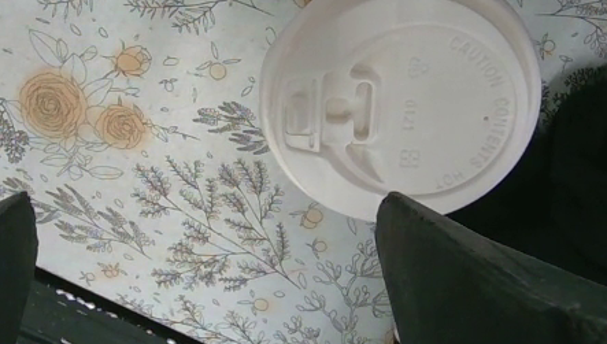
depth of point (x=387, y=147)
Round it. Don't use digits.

Eight inches.

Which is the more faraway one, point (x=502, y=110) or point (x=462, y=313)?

Point (x=502, y=110).

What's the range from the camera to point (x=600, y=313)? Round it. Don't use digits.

Three inches.

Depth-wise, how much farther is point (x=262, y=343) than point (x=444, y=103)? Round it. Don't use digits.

Seven inches.

